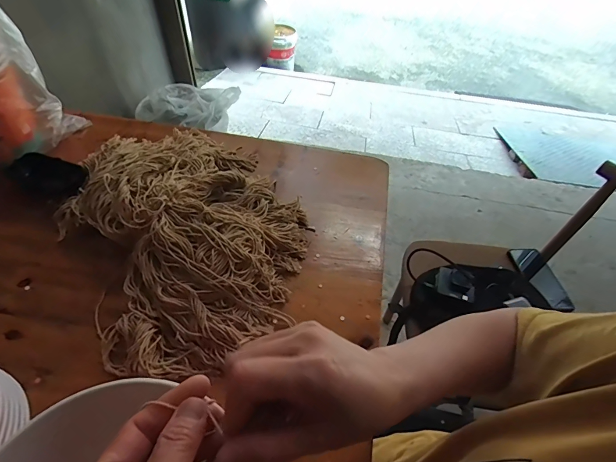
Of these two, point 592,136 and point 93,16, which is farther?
point 592,136

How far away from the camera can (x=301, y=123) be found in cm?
205.4

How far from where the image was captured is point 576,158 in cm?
178.8

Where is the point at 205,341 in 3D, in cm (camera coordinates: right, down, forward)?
(-10.5, 11.4, 35.7)

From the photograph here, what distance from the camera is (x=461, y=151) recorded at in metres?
1.949

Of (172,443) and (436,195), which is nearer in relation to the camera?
(172,443)

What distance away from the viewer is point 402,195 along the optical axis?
153.1 cm

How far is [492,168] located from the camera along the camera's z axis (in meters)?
1.724

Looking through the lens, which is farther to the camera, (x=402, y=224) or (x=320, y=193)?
(x=402, y=224)

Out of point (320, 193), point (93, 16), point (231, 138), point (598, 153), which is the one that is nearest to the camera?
point (320, 193)

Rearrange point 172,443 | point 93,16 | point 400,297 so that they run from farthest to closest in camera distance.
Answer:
point 93,16
point 400,297
point 172,443

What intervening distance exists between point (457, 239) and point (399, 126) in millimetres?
953

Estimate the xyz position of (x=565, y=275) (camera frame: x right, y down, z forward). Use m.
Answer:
(0.940, 0.164, 1.267)

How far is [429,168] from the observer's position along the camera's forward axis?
162.3cm

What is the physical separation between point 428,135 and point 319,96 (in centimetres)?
81.1

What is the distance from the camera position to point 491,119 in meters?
2.183

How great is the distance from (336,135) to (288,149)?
151.4 cm

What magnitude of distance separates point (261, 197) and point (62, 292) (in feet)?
0.855

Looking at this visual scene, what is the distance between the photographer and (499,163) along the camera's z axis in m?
1.798

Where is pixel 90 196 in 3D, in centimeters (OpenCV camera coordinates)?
(-26.1, -4.2, 41.8)

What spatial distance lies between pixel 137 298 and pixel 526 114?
2.492m

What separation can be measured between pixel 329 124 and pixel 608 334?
2048 mm

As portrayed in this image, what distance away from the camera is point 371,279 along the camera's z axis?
1.434ft
